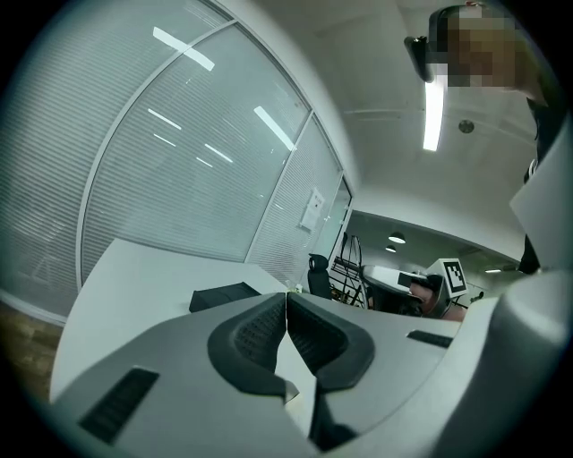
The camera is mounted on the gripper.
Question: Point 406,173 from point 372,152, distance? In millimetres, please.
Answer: 1086 mm.

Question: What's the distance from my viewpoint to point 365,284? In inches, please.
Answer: 7.6 in.

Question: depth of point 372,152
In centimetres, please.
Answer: 266.9 cm.

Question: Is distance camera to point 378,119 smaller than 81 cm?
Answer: No.

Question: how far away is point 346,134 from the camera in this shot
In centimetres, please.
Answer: 197.8 cm.

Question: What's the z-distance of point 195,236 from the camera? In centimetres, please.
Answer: 78.0 cm.

